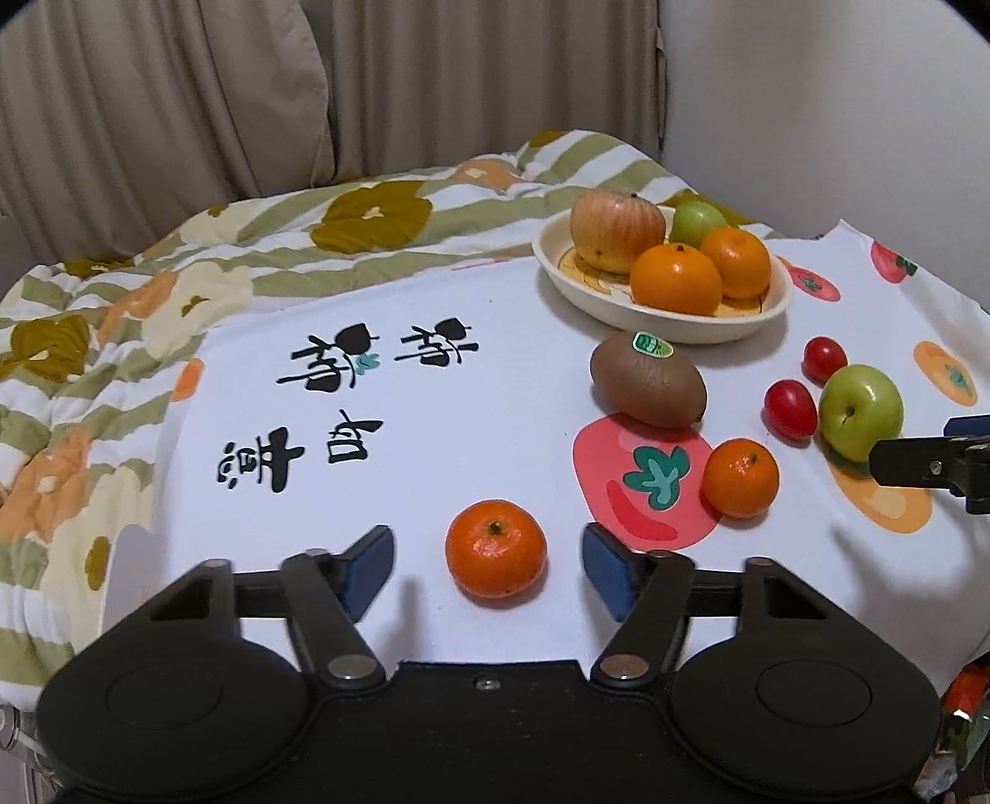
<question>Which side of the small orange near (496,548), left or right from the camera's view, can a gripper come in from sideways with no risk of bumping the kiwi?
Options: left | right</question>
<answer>left</answer>
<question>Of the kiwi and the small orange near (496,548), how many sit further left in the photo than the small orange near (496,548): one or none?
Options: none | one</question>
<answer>none</answer>
